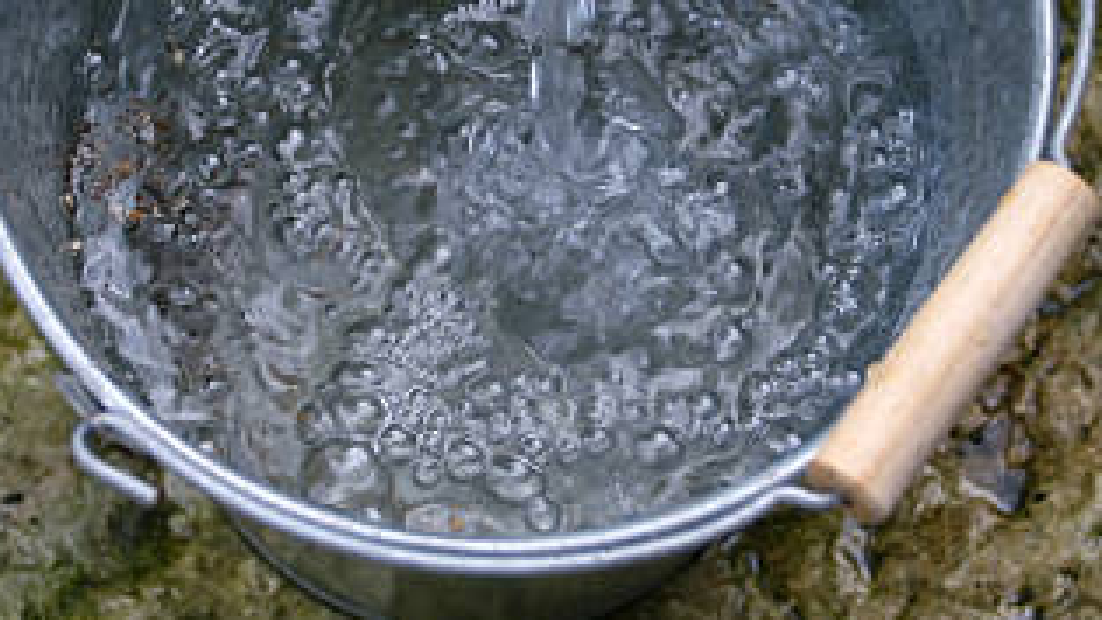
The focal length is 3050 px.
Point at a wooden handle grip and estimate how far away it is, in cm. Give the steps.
Position in the image: (953, 341)
Opposite edges: (844, 499), (1075, 176)
Apparent span = sqrt((1075 - 844)**2 + (499 - 176)**2) = 397 px
True span ~ 9.7 cm
Depth = focal length * true span / apparent span = 3050 * 9.7 / 397 = 74.5 cm
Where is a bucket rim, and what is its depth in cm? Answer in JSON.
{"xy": [250, 488], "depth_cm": 75.2}
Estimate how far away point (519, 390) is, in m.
0.891
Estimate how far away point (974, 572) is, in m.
0.909
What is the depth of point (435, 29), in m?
0.953
